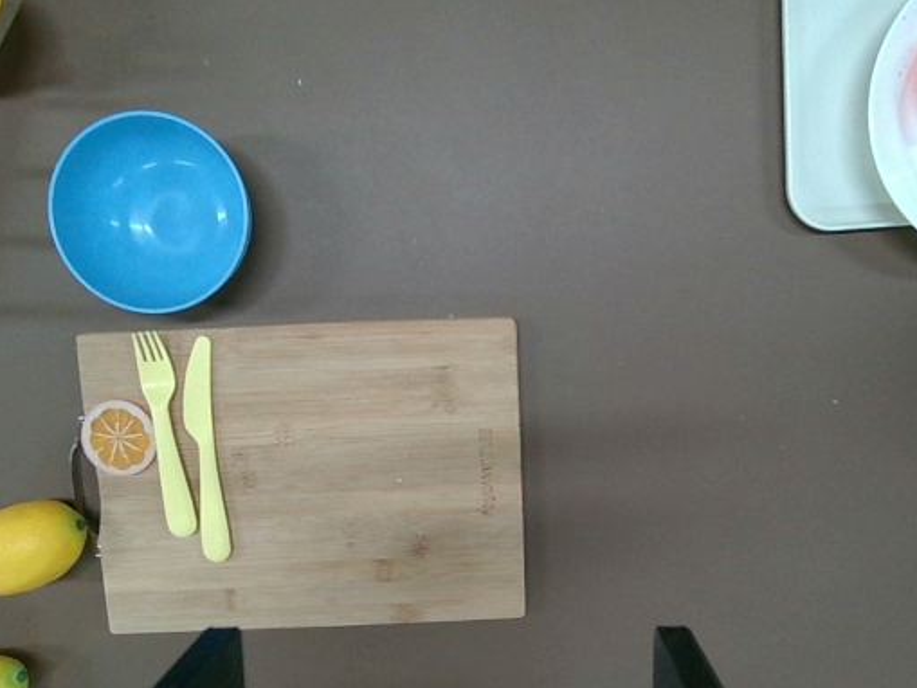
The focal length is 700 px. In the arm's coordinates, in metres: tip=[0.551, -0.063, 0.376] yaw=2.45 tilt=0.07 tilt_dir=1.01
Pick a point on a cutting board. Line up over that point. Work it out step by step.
Cutting board: pixel (370, 434)
Spot straight below the gripper: (476, 385)
Gap right in the picture ≈ -0.081 m
Gap up in the picture ≈ -0.035 m
Picture right, in the arm's axes = (cos(yaw), sin(yaw)) = (cos(2.45), sin(2.45)) = (-0.770, 0.638)
Picture up, in the arm's axes = (-sin(yaw), cos(yaw)) = (-0.638, -0.770)
Move = gap right * picture right + gap up * picture up = -0.081 * (-0.770, 0.638) + (-0.035) * (-0.638, -0.770) = (0.085, -0.025) m
Target = tip + move = (0.551, -0.063) + (0.085, -0.025) = (0.636, -0.088) m
Distance to move = sqrt(0.085^2 + (-0.025)^2) = 0.089 m
Lined up to begin with (within 0.02 m)? 0.089 >= 0.02, so no
